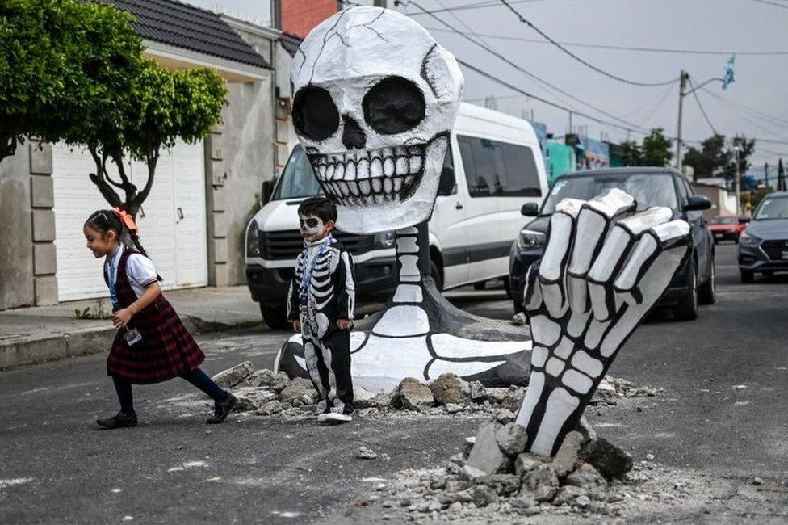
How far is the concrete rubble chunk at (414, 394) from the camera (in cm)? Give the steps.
Edges: (394, 398), (434, 398)
Physical size ≈ 24.8 cm
Size in the image = 434 − 394 = 40 px
Focal length ≈ 1060 px
Depth = focal length × physical size ÷ size in the image = 1060 × 24.8 ÷ 40 = 657.2 cm
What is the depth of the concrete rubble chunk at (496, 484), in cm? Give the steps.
Edges: (476, 482), (520, 484)
Physical size ≈ 18.1 cm
Size in the image = √((520 − 476)² + (484 − 482)²) = 44 px
Depth = focal length × physical size ÷ size in the image = 1060 × 18.1 ÷ 44 = 436.0 cm
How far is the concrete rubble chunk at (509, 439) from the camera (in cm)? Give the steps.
Edges: (511, 422), (511, 456)
Physical size ≈ 14.4 cm
Size in the image = 456 − 422 = 34 px
Depth = focal length × physical size ÷ size in the image = 1060 × 14.4 ÷ 34 = 448.9 cm
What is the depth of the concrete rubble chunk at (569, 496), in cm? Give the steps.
Edges: (552, 502), (589, 501)
Physical size ≈ 14.6 cm
Size in the image = √((589 − 552)² + (502 − 501)²) = 37 px
Depth = focal length × physical size ÷ size in the image = 1060 × 14.6 ÷ 37 = 418.3 cm
